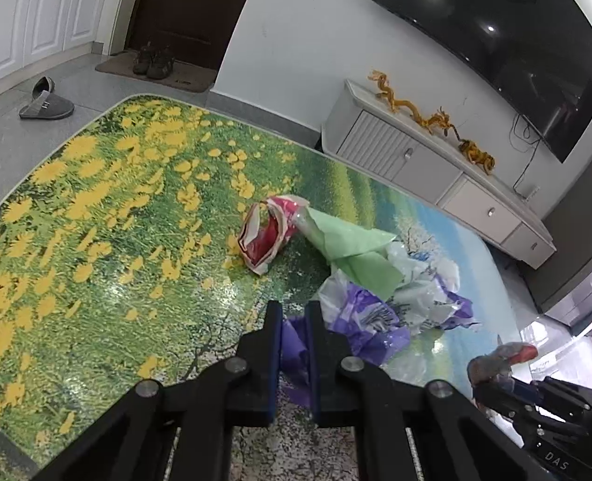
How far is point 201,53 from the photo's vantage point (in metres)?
1.616

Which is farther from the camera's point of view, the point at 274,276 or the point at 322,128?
the point at 322,128

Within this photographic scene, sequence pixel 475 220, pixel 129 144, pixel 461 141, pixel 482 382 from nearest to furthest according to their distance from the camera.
pixel 482 382, pixel 129 144, pixel 461 141, pixel 475 220

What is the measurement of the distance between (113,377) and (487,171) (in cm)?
167.9

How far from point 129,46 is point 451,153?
7.531 ft

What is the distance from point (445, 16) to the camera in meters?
0.843

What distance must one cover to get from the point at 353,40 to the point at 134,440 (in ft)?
4.666

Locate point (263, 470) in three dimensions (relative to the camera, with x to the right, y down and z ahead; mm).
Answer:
(-16, 120, 113)

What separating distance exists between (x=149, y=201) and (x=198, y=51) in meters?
1.990

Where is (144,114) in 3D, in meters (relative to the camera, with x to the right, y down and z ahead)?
(-0.171, -0.142, 0.270)

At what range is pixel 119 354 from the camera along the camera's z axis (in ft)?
0.404

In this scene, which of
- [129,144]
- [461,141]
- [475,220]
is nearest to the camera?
[129,144]

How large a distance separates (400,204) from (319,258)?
0.187 meters

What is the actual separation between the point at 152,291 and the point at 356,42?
1.352 meters

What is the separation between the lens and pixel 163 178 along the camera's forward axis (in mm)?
220

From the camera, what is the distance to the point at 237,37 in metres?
1.089

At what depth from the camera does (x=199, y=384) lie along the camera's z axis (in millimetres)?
68

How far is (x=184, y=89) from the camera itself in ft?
4.473

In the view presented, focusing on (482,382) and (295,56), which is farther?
(295,56)

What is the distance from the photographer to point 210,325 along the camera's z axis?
159 millimetres

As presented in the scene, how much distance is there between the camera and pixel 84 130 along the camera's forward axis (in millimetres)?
214

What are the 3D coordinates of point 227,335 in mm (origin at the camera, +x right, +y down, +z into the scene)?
(-40, 56, 160)

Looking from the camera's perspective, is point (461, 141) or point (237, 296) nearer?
point (237, 296)
